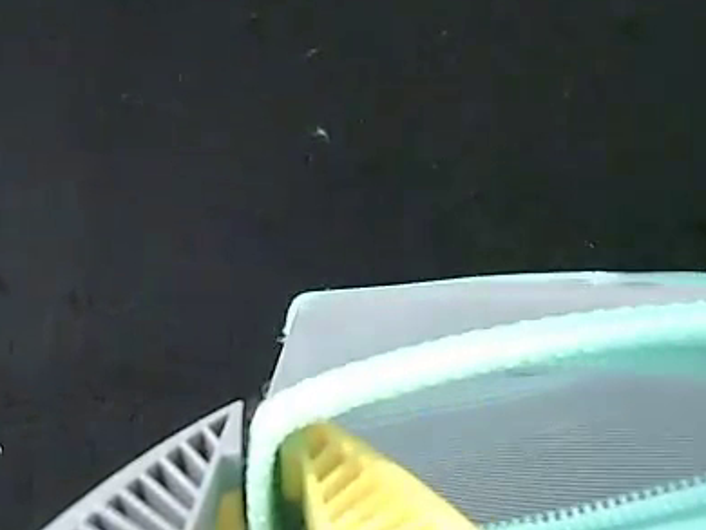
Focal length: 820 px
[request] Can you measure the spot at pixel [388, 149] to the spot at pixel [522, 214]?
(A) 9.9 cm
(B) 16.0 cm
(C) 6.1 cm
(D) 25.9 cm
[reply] (C) 6.1 cm
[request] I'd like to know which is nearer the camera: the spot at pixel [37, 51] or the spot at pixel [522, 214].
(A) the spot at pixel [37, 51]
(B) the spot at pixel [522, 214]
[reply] (B) the spot at pixel [522, 214]
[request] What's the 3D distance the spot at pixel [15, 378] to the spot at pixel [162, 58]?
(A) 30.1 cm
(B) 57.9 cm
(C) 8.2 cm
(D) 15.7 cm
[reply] (D) 15.7 cm
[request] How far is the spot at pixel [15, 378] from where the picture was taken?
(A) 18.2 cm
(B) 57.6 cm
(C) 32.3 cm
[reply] (C) 32.3 cm
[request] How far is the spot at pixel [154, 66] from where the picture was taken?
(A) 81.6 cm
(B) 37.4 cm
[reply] (B) 37.4 cm
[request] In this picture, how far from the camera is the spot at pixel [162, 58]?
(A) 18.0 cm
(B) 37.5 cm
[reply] (B) 37.5 cm
